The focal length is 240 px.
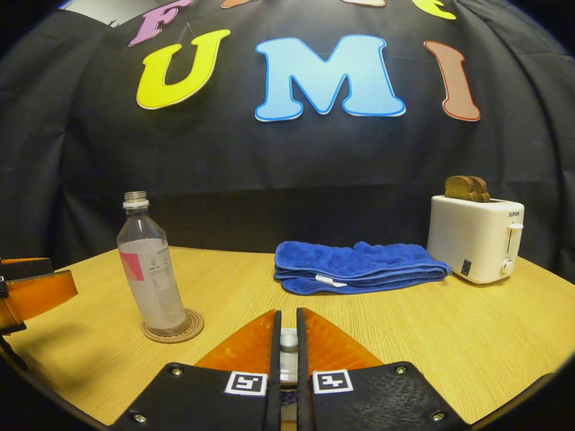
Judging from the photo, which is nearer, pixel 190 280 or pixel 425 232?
pixel 190 280

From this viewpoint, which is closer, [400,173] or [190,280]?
[190,280]

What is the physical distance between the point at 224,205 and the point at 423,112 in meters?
0.61

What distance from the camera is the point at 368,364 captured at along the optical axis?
0.08 metres

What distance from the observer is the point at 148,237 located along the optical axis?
0.21 metres

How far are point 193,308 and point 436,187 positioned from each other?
0.61 metres

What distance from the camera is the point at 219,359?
0.08 metres

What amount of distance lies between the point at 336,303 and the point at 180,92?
0.73 metres

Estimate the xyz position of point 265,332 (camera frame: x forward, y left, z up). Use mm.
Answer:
(112, 12, -74)

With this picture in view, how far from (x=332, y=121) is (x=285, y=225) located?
32.0 centimetres

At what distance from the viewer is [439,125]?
0.47 metres

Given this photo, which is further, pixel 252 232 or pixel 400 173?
pixel 252 232

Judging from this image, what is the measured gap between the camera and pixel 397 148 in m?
0.50

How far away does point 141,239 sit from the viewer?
205 mm

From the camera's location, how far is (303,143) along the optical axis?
0.54 meters

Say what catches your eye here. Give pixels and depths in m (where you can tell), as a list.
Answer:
- folded blue towel [353,267]: 0.405 m
- wooden table [471,335]
- bottle [152,272]: 0.210 m
- white toaster [475,235]: 0.298 m

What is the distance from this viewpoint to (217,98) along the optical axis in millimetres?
551

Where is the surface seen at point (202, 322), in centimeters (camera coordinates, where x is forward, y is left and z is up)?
(25.9, 11.3, -16.1)
